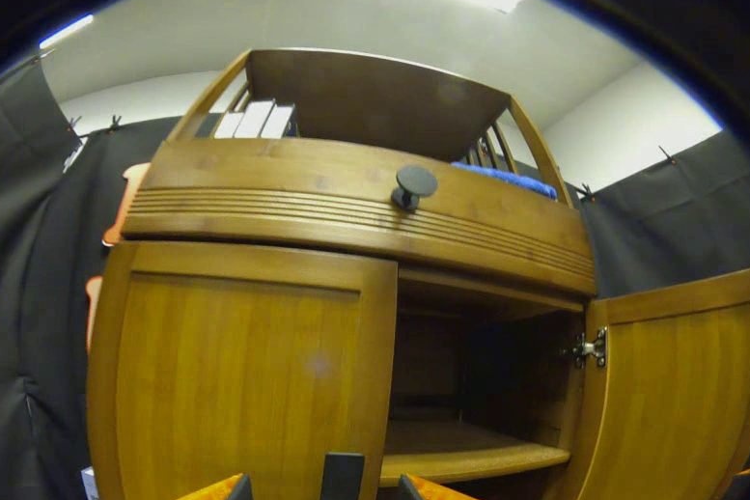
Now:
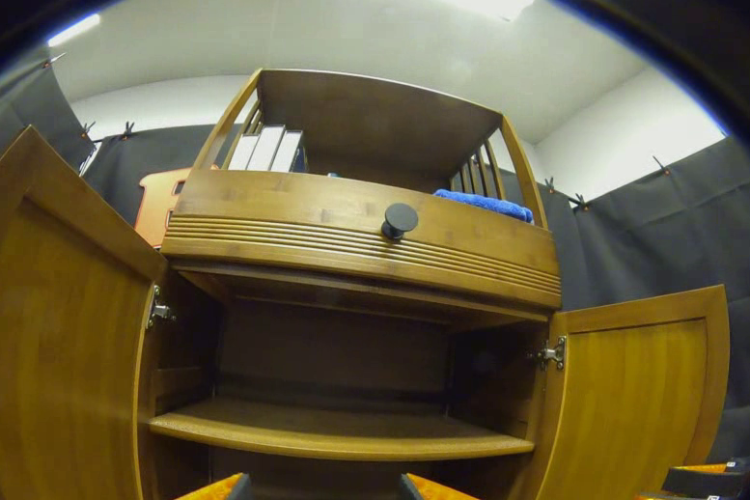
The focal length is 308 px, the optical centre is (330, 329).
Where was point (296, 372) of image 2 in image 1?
hidden
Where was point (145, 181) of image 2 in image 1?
[129, 172]
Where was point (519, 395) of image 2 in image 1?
[550, 397]
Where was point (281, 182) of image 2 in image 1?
[267, 148]
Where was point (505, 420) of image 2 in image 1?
[533, 426]
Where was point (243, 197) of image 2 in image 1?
[221, 165]
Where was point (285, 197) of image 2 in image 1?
[272, 163]
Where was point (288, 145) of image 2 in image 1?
[278, 118]
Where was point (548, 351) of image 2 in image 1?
[586, 346]
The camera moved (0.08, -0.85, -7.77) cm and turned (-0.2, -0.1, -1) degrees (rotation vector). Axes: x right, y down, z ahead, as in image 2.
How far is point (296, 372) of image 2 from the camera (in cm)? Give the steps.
In image 1: hidden, so can't triangulate
Estimated depth ≈ 64.3 cm
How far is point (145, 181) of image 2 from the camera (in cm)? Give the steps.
In image 1: (129, 172)
Lens distortion: too large to triangulate
Estimated depth ≈ 71.3 cm
